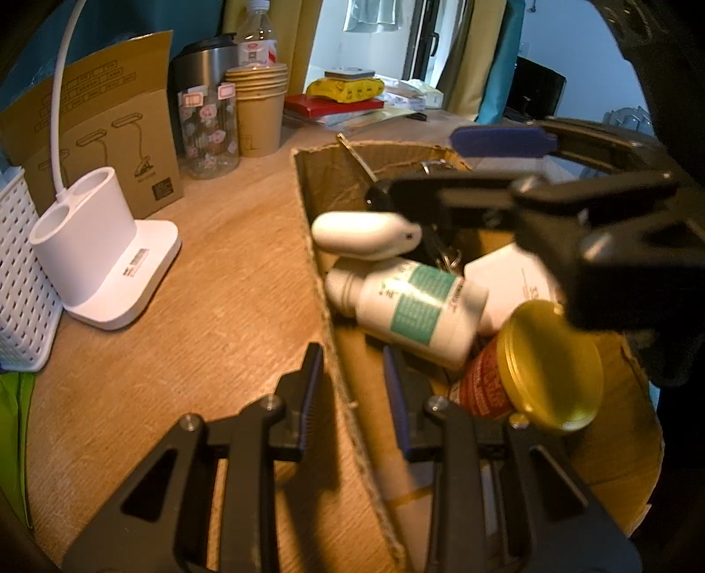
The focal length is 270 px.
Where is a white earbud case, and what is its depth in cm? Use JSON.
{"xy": [363, 233], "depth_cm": 11.5}
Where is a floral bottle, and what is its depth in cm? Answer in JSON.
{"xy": [209, 128], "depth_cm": 21.0}
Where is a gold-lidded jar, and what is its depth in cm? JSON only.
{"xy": [550, 366], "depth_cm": 7.3}
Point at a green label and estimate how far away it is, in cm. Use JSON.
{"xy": [409, 303], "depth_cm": 11.4}
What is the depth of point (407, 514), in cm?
8.8
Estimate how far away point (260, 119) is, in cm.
25.8
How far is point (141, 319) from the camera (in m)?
0.136
